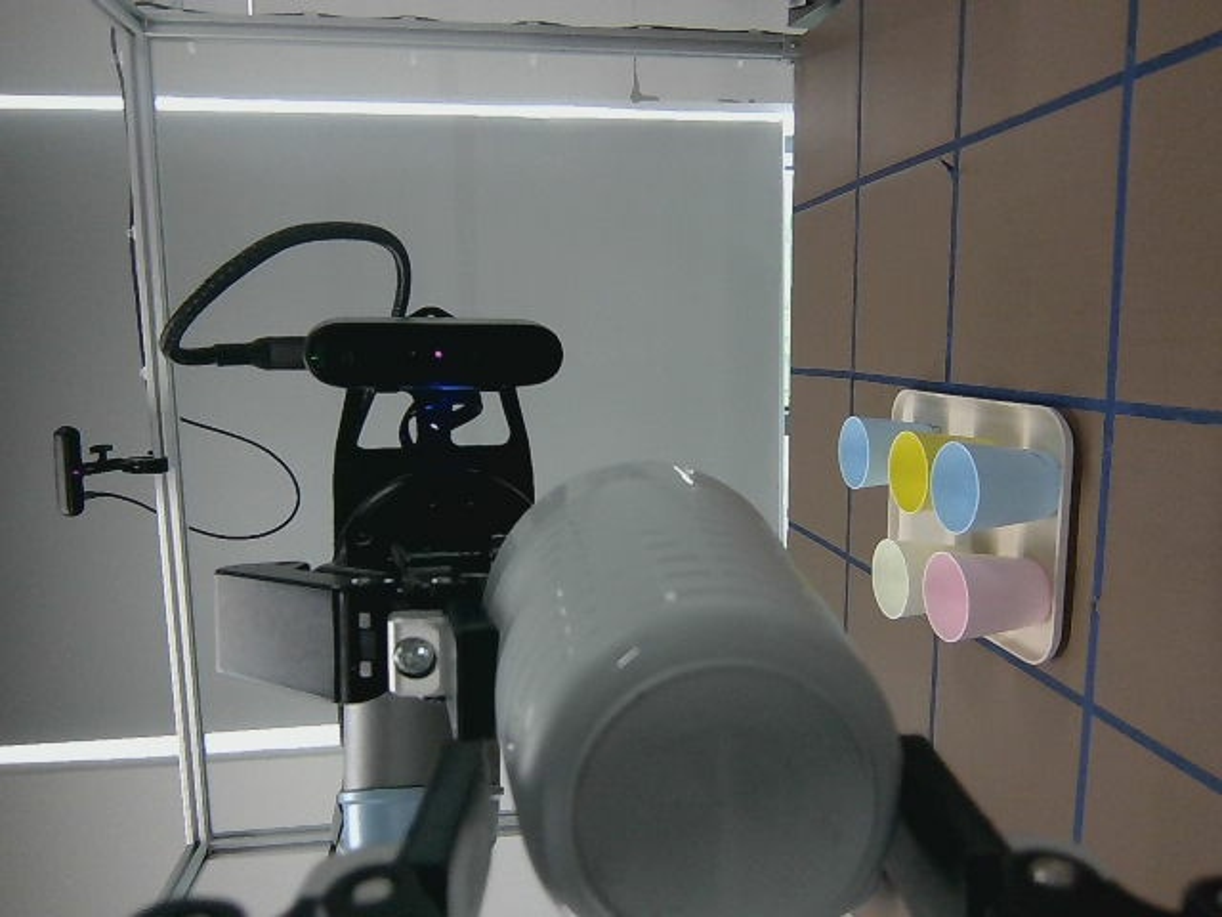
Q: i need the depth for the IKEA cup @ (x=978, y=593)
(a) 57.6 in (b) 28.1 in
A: (b) 28.1 in
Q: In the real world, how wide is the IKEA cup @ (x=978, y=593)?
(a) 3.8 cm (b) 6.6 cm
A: (b) 6.6 cm
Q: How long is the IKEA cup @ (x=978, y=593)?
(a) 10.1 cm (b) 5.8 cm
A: (a) 10.1 cm
